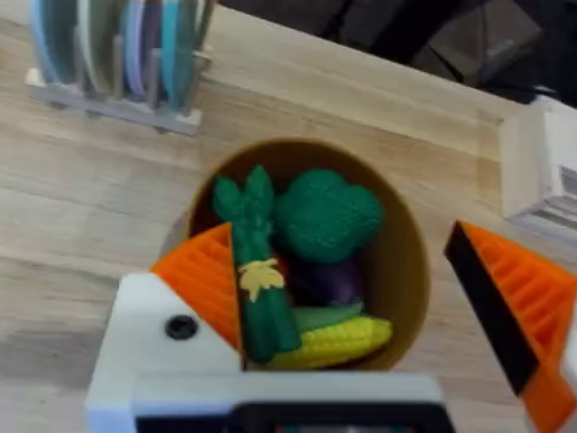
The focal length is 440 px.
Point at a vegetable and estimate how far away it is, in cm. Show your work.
Position in the image: (328, 217)
Edges: (290, 185), (358, 246)
Apparent size = √((358 − 290)² + (246 − 185)²) = 91 px
True size ≈ 5.1 cm
Depth = focal length × true size ÷ apparent size = 440 × 5.1 ÷ 91 = 24.7 cm
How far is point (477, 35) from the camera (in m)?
1.772
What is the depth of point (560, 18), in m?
2.229
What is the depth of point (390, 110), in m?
0.421
